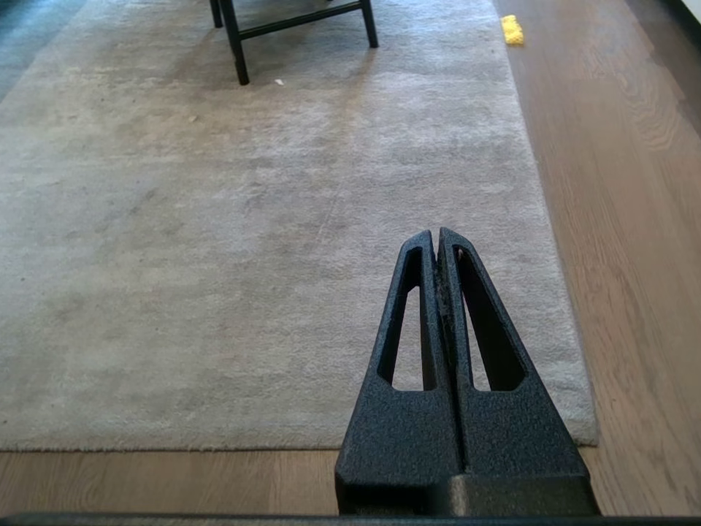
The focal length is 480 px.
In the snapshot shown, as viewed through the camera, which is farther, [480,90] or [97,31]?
[97,31]

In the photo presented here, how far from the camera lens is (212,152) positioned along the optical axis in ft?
3.870

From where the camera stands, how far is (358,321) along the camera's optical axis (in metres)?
0.839

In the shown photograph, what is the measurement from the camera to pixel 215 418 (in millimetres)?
765

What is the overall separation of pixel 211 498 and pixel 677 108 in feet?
4.313

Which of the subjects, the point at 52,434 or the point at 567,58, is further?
the point at 567,58

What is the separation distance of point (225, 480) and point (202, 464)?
47mm

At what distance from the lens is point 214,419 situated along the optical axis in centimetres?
76.5

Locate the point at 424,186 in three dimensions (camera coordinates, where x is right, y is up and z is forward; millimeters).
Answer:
(162, 166, 1027)

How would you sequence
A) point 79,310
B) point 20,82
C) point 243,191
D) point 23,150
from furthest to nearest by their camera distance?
point 20,82 > point 23,150 > point 243,191 > point 79,310

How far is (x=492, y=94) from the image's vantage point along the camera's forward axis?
3.974 feet

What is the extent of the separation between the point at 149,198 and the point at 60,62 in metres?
0.780

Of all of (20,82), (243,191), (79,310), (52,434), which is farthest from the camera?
(20,82)

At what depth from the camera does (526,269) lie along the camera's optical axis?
2.825 ft

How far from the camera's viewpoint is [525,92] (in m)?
1.209

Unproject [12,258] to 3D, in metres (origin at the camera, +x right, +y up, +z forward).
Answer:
(-0.689, 0.007, 1.034)

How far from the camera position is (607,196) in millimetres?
955

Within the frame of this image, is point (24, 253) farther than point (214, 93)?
No

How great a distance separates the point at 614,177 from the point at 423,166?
41.8 cm

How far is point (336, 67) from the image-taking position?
4.475 ft

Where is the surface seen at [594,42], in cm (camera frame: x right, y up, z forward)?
(71.1, 64.5, 132.7)

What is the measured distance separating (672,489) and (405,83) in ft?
3.552

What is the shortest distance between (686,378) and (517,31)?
112.1cm
